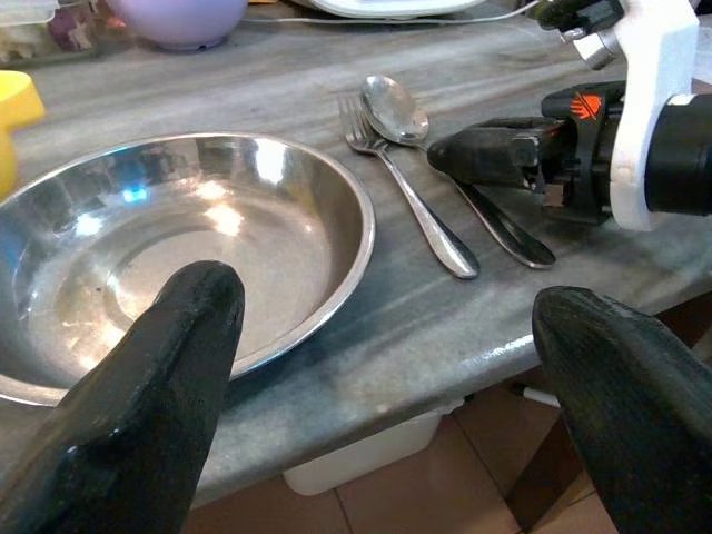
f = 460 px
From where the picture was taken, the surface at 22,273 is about 18 cm away.
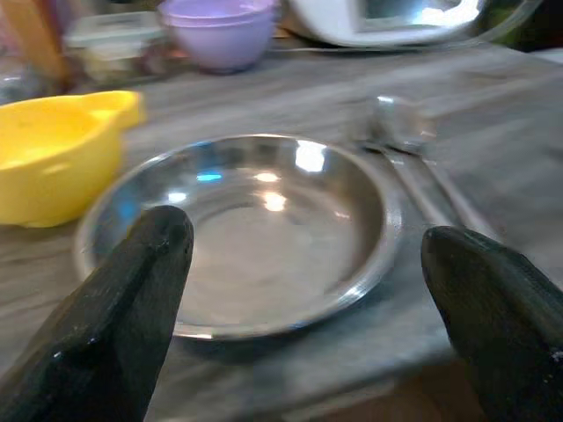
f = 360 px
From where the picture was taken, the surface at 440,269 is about 9 cm away.
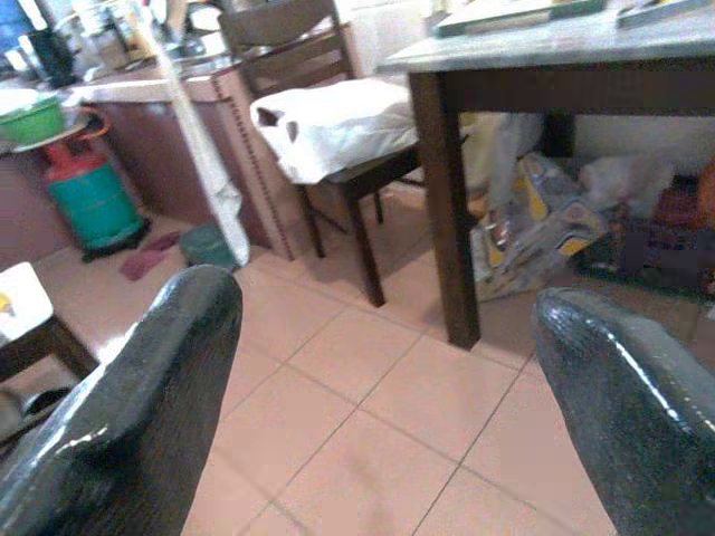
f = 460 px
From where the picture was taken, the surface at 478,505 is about 83 cm away.
